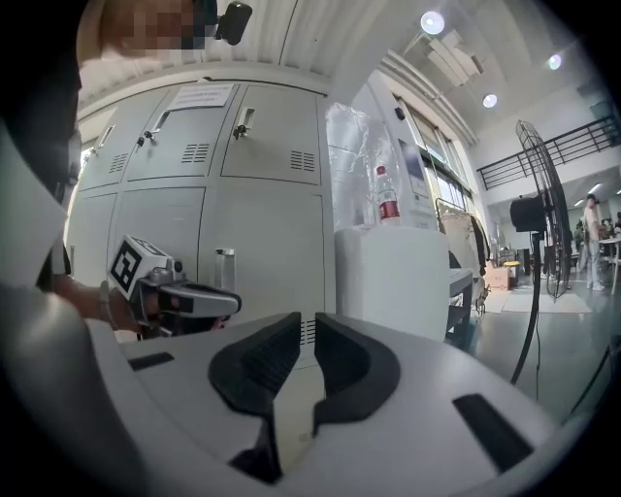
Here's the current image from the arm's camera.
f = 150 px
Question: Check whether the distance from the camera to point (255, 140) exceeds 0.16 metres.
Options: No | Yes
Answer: Yes

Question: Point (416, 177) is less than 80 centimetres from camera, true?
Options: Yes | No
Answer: No

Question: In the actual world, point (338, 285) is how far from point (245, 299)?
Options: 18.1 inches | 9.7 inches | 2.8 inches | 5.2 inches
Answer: 9.7 inches

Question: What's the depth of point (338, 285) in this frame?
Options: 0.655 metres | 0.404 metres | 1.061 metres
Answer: 0.404 metres

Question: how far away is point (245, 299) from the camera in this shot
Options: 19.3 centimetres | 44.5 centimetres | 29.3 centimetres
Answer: 29.3 centimetres

